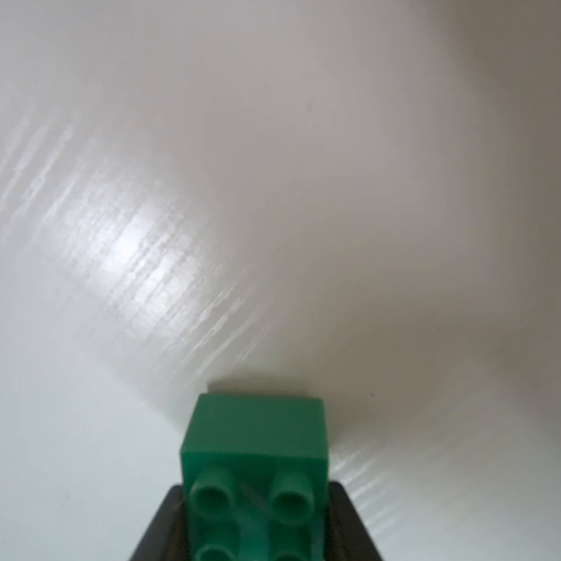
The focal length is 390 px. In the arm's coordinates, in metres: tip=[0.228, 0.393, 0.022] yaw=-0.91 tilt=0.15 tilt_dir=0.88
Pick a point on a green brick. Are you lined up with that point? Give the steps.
Green brick: at (255, 442)
Spot straight below the gripper: (249, 513)
Offset right in the picture ≈ 0.001 m
Offset up in the picture ≈ 0.023 m
Picture right, in the arm's axes = (cos(yaw), sin(yaw)) = (cos(-0.91), sin(-0.91)) = (0.614, -0.790)
Picture up, in the arm's axes = (-sin(yaw), cos(yaw)) = (0.790, 0.614)
Move = offset right × picture right + offset up × picture up = 0.001 × (0.614, -0.790) + 0.023 × (0.790, 0.614) = (0.019, 0.013) m
Target = tip + move = (0.228, 0.393) + (0.019, 0.013) = (0.247, 0.406) m
Distance to move = √(0.019² + 0.013²) = 0.023 m
Lined up (within 0.02 m)? 0.023 ≥ 0.02, so no
